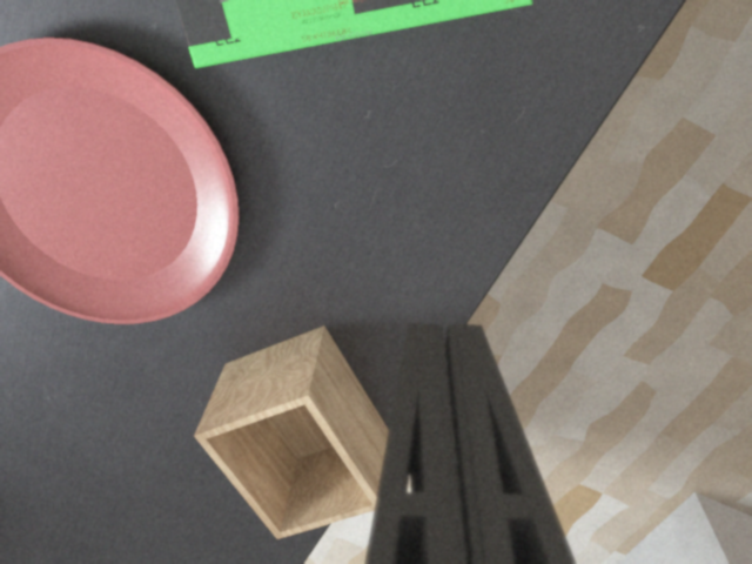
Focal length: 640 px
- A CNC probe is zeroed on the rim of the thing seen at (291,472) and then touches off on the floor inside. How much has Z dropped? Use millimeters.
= 50
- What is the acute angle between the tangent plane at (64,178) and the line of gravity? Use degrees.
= 90
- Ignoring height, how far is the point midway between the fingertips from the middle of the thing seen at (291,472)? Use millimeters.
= 177
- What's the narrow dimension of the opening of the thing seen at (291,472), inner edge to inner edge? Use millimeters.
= 52
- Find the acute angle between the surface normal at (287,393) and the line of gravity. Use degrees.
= 90
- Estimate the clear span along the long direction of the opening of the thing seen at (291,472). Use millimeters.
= 67
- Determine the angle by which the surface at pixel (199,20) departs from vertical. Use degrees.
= 90
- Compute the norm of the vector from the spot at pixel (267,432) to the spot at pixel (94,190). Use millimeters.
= 150
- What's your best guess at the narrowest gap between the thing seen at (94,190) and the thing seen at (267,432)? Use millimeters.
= 41
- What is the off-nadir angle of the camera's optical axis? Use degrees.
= 30
